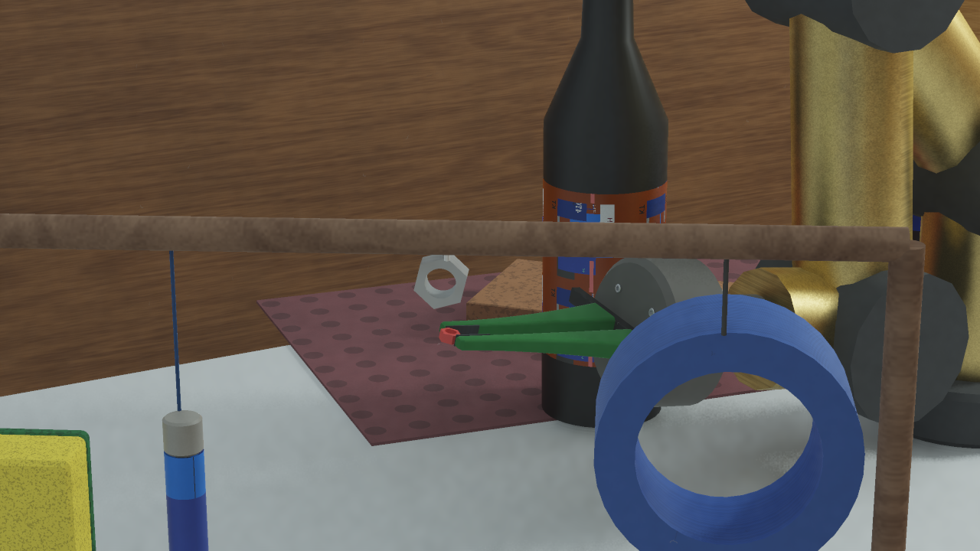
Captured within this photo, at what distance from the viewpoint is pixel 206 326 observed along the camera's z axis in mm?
1808

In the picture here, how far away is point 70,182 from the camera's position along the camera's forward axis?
1.712 metres

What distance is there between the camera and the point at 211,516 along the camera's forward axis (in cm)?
118.2

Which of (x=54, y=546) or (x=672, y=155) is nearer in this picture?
(x=54, y=546)

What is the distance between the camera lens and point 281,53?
5.812ft

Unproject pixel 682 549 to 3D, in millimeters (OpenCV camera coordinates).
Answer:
(79, 113, 866)

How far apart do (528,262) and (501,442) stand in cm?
27.7

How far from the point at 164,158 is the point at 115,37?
112 mm

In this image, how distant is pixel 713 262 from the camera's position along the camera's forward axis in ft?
5.305

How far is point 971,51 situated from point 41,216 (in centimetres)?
59.0

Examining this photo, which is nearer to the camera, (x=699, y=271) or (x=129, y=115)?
(x=699, y=271)

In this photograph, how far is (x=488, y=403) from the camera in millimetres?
1339

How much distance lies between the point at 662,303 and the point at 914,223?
538 mm

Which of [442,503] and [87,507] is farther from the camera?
[442,503]

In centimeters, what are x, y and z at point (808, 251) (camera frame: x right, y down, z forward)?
(12.3, -0.9, 81.6)

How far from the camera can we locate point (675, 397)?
1140 millimetres

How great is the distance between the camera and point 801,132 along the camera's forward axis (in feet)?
3.887
